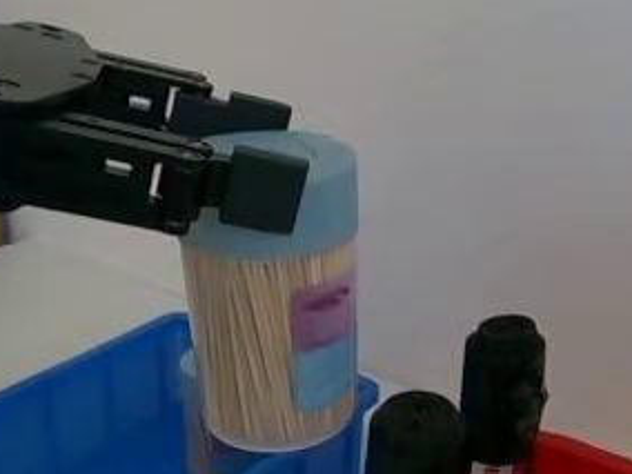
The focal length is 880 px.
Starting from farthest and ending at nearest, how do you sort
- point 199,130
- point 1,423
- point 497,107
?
1. point 497,107
2. point 1,423
3. point 199,130

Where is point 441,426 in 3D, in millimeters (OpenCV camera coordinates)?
(48, 72, 329)

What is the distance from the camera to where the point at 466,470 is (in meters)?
0.428

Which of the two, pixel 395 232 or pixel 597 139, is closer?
pixel 597 139

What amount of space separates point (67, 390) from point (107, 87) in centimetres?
33.4

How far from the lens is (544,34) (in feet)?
1.733

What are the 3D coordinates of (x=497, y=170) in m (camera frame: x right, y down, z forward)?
(0.121, -0.045, 0.576)

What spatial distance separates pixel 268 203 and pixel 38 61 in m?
0.070

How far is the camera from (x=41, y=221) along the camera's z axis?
0.918m

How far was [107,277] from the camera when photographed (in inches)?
33.13

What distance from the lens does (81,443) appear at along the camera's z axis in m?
0.573

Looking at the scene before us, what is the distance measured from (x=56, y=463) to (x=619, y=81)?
41.7 cm

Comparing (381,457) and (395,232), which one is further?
(395,232)

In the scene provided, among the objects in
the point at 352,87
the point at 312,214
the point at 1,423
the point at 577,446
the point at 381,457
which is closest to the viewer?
the point at 312,214

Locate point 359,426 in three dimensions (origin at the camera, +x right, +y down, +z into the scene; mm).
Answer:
(27, 116, 535)

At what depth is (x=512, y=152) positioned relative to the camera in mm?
564

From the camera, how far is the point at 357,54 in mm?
621

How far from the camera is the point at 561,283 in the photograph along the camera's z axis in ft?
1.864

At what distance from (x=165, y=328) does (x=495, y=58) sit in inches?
11.23

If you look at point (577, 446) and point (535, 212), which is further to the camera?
point (535, 212)

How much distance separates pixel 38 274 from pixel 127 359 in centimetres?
29.0

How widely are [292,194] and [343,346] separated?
55 mm

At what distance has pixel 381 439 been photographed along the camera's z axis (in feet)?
1.075
